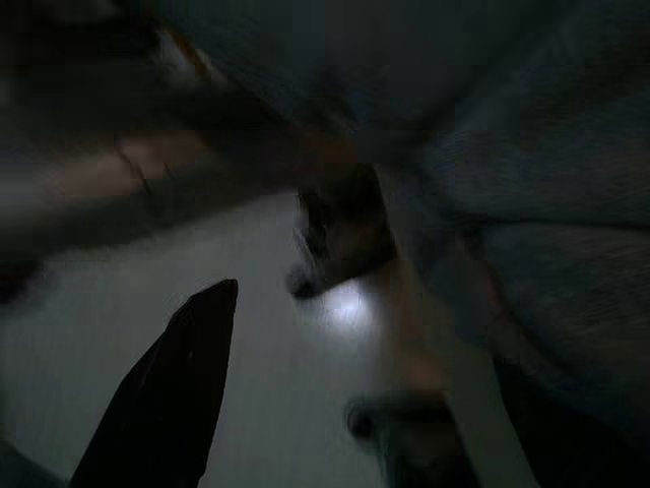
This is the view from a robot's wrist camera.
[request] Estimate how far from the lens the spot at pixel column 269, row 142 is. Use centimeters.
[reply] About 13.1 centimeters
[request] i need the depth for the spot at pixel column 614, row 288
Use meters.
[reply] About 0.064 meters
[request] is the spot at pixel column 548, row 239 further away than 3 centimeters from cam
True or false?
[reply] True
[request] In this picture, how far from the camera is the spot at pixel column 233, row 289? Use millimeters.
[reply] About 110 millimeters
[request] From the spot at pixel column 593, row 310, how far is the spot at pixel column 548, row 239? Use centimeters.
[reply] About 1.3 centimeters
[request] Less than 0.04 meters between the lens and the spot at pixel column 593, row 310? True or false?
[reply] False
